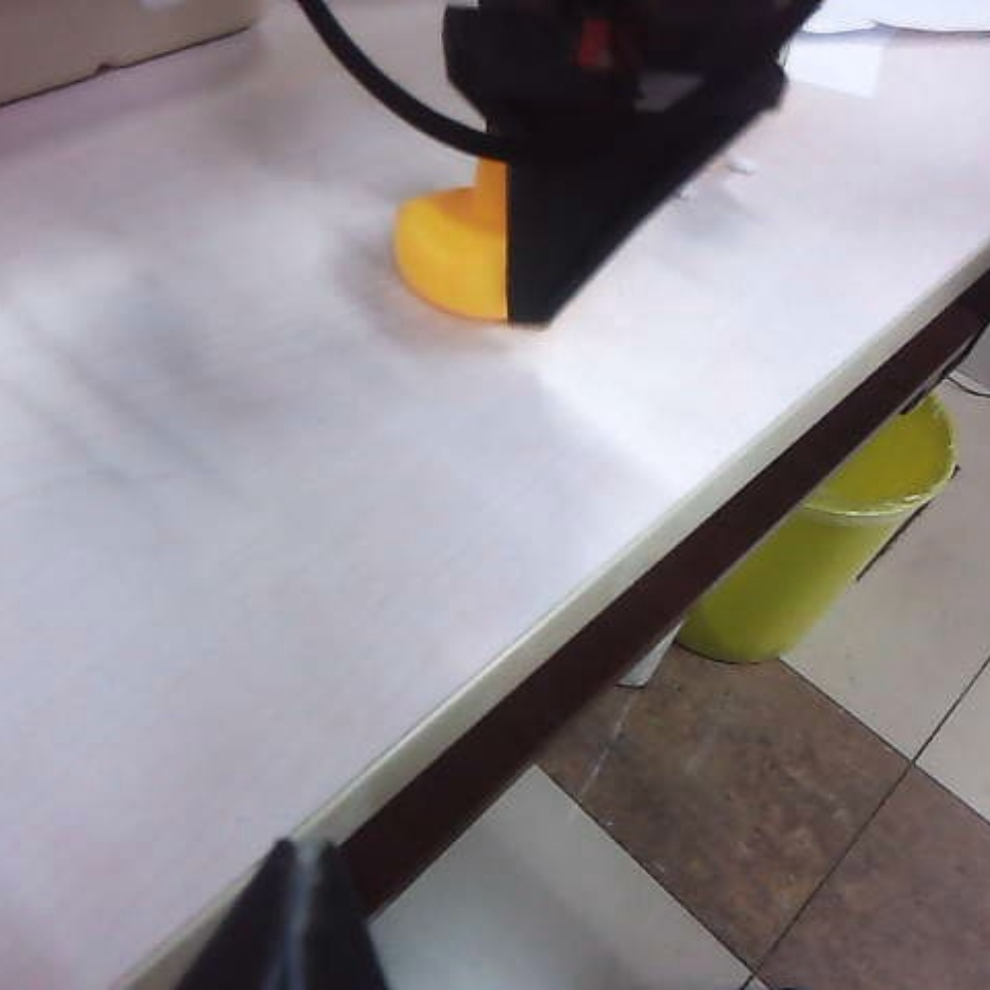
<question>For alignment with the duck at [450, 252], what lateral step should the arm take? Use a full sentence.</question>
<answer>Relative to the jaws, the side-to-side position of the duck at [450, 252] is 0.02 m right.</answer>
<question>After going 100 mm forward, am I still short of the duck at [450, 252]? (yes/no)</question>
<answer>Yes</answer>
